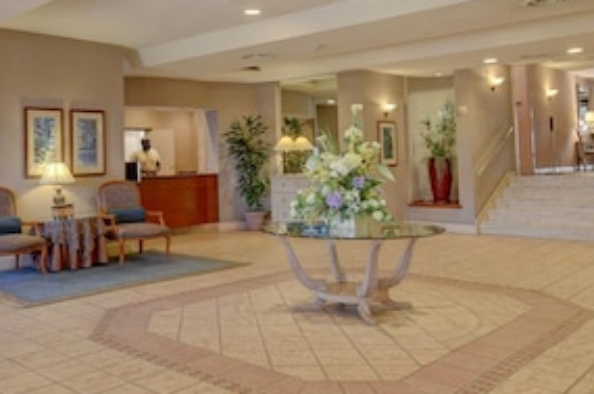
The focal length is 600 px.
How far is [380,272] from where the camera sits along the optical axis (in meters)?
7.42

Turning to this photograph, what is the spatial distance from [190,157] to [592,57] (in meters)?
8.01

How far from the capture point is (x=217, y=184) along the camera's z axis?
1165 cm

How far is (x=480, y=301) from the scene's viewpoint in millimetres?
5892

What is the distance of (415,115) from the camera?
41.4 ft

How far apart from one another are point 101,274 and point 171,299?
1507mm

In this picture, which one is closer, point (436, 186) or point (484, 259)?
point (484, 259)

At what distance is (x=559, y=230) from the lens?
406 inches

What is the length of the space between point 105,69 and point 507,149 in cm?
810

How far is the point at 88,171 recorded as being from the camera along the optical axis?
26.1ft

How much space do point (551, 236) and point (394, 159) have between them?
299cm

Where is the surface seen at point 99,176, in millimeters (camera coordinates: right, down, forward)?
(-2762, -296, 8104)

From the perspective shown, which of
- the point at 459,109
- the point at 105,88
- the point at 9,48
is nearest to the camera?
the point at 9,48

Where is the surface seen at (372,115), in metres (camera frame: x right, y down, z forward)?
(1.29, -1.52, 11.16)

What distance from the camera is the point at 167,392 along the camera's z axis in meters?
3.56

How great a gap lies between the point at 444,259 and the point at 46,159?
5.23m

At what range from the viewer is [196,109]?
37.5 feet

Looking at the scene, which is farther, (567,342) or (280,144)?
(280,144)

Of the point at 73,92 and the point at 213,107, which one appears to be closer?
the point at 73,92

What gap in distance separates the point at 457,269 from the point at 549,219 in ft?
13.2

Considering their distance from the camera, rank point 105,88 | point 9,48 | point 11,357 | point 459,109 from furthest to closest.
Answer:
point 459,109 → point 105,88 → point 9,48 → point 11,357

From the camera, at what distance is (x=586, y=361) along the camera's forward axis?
14.2 feet

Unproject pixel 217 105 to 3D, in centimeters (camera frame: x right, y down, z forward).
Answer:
(-159, -182, 1161)
